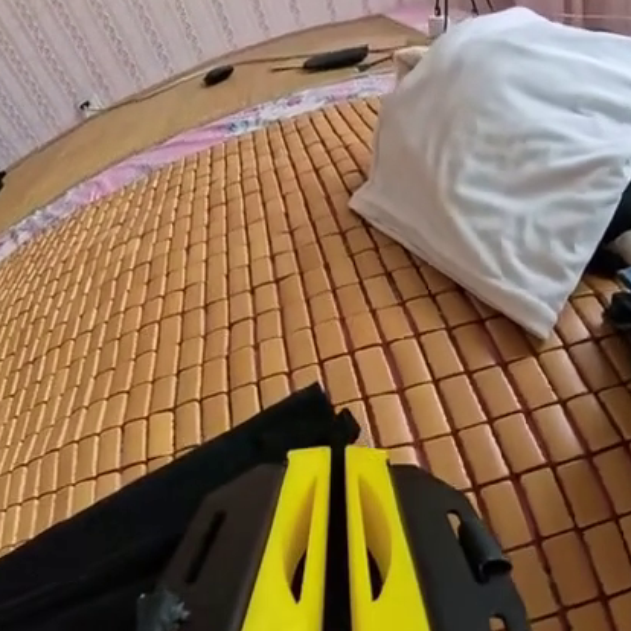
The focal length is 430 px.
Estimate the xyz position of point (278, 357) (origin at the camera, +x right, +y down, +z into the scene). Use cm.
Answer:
(-2.7, 2.9, 31.0)

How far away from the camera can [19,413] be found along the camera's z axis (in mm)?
389

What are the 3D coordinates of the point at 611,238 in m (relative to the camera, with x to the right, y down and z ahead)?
(0.205, -0.068, 0.266)

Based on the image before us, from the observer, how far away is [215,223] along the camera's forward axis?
49.7 cm

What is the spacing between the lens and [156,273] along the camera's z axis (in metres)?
0.456

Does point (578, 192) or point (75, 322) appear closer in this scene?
point (578, 192)

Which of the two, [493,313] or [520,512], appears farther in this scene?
[493,313]

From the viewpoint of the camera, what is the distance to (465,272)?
28.6 cm

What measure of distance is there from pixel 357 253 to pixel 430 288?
8.2cm

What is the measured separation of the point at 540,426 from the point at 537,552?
0.074 meters

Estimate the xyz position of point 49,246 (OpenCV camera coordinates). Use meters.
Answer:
(-0.443, -0.143, 0.661)

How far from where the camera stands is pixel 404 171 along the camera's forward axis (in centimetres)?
35.0

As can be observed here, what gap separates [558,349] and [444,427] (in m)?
0.095

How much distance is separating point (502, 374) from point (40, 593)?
13.66 inches

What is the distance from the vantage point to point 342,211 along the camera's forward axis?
0.432m

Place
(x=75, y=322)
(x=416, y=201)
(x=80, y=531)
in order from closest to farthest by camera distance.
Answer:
(x=80, y=531) < (x=416, y=201) < (x=75, y=322)

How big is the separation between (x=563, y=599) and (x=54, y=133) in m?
2.023

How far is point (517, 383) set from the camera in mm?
242

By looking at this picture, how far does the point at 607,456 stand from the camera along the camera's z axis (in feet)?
0.632

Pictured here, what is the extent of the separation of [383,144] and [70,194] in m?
0.729

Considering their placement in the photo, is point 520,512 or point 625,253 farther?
point 625,253

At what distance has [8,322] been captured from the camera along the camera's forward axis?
20.95 inches

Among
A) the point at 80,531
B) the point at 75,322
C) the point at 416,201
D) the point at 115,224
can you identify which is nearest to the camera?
the point at 80,531
